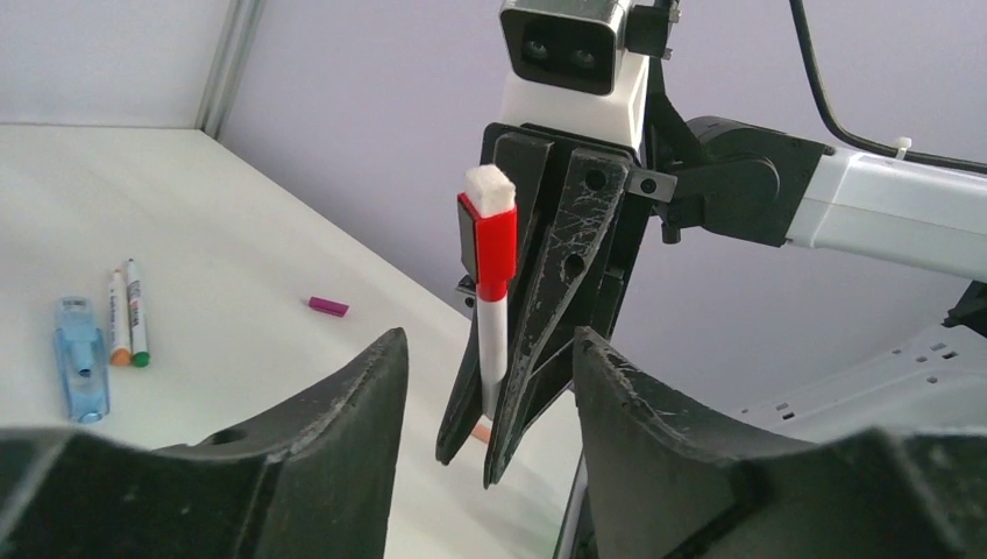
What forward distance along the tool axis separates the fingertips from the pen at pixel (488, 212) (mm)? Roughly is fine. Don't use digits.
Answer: Eight millimetres.
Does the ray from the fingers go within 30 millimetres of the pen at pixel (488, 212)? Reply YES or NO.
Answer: NO.
